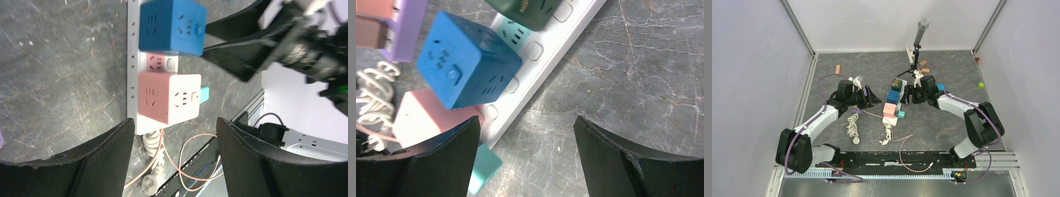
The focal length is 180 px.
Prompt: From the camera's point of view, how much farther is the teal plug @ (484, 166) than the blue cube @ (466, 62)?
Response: Around 49 mm.

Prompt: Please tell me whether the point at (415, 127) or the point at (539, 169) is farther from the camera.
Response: The point at (539, 169).

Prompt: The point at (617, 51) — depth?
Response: Around 165 mm.

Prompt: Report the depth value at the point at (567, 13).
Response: Around 151 mm.

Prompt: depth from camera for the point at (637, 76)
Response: Around 160 mm.

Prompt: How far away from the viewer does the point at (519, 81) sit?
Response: Around 181 mm.

